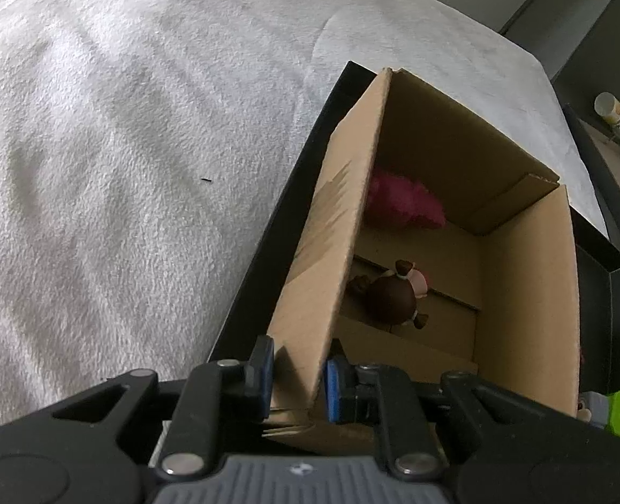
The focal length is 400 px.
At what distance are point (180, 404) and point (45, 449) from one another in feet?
0.102

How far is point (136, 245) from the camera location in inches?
8.25

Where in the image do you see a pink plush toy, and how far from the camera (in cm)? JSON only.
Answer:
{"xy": [403, 205], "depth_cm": 24.4}

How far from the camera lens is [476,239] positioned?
0.980 ft

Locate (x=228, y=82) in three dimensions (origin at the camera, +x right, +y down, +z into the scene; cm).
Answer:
(-6.4, -13.5, 29.2)

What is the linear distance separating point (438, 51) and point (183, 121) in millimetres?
358

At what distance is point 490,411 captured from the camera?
0.261 ft

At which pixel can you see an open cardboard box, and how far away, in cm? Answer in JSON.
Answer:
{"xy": [523, 301], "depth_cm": 23.2}

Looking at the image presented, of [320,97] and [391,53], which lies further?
[391,53]

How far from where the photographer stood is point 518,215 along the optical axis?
267 millimetres

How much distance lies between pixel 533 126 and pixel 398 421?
1.700 ft

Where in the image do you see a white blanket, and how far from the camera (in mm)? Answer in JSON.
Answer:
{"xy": [65, 134], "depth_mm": 220}

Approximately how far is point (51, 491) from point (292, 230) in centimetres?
18.8

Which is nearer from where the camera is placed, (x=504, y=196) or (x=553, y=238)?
(x=553, y=238)

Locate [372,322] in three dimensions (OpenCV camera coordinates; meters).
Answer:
(0.038, 0.042, 0.233)

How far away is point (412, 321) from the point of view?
247 mm

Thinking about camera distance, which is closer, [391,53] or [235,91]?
[235,91]

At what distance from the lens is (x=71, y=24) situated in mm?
267

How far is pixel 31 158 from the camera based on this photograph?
8.04 inches

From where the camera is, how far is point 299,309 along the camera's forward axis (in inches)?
6.38
